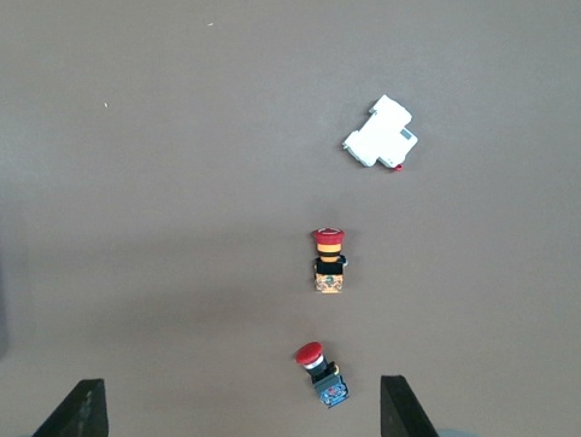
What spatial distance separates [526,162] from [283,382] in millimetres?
420

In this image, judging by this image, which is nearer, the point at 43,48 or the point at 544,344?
the point at 43,48

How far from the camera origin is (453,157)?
589mm

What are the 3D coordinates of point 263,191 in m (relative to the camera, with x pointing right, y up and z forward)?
(-0.035, 0.035, 0.595)

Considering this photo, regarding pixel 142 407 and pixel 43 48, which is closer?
pixel 43 48

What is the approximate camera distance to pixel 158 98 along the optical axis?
583 millimetres

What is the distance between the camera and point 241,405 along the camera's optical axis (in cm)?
62.8

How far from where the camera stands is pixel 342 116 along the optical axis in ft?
1.917

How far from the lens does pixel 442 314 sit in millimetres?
612

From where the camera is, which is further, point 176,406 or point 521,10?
point 176,406

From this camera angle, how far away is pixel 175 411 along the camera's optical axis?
63.0cm

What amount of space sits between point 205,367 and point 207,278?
0.402 feet

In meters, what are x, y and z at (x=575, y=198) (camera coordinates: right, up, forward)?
(0.358, 0.025, 0.594)

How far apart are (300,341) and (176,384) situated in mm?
179

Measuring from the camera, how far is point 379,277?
60.7 centimetres

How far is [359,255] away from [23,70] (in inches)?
19.35

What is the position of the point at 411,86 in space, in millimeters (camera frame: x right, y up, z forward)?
(149, 163, 580)

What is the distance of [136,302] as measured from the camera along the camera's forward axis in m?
0.612

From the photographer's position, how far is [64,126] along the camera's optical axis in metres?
0.587

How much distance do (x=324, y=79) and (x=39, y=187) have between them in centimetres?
39.5

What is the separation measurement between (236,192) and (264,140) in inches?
2.93
